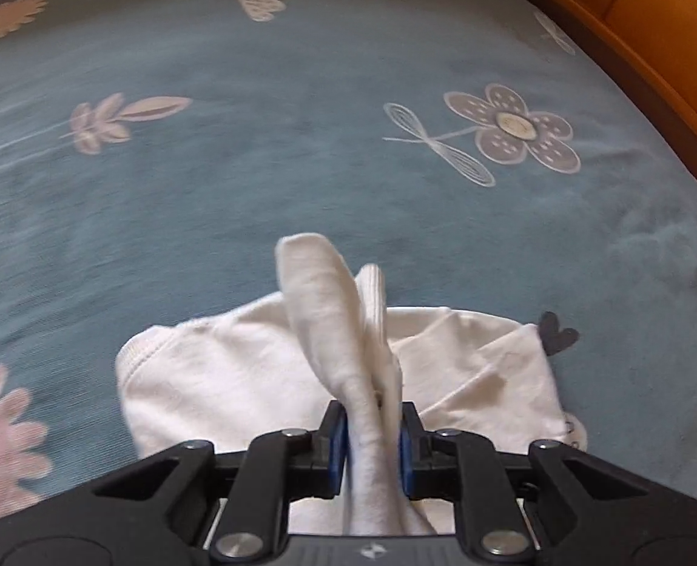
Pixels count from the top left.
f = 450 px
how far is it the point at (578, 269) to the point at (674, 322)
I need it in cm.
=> about 12.3 cm
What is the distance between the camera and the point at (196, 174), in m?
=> about 0.339 m
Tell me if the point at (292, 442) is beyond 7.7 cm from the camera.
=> yes
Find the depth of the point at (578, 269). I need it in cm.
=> about 36.3 cm
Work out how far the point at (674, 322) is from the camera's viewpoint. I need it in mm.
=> about 355 mm
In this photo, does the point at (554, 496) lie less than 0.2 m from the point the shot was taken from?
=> yes
